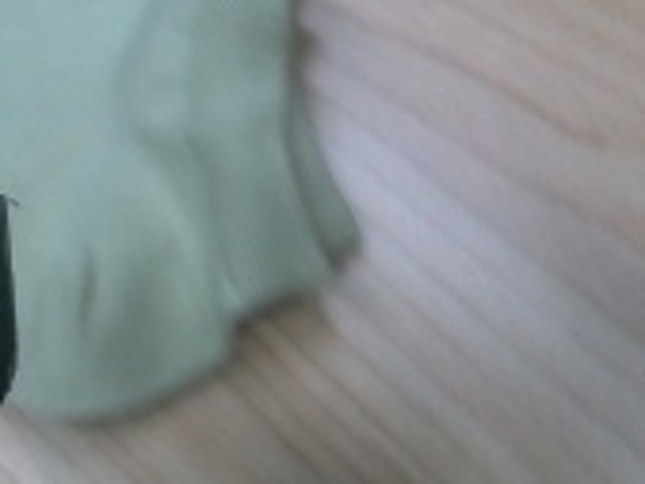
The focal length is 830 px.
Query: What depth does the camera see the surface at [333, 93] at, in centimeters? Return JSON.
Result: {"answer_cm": 17.3}
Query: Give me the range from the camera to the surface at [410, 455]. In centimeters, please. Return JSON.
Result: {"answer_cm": 14.2}
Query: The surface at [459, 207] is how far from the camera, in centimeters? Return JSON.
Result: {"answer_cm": 16.1}
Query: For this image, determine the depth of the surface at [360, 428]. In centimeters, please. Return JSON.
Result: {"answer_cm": 14.4}
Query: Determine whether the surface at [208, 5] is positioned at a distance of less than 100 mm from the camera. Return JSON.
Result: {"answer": false}
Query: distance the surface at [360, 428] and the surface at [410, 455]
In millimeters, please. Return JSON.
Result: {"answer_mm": 9}
